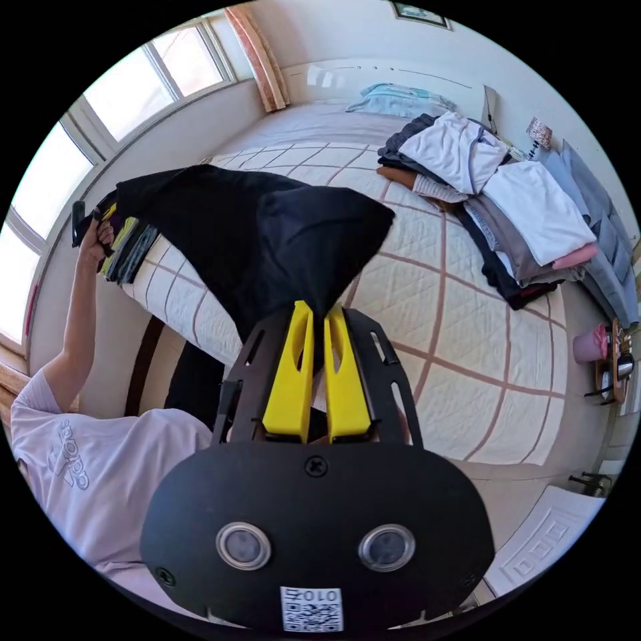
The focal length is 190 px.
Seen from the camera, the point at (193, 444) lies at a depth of 31.3 centimetres.
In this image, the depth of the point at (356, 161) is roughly 50.3 centimetres.
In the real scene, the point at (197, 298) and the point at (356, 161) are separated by 68.8 centimetres, point to point.
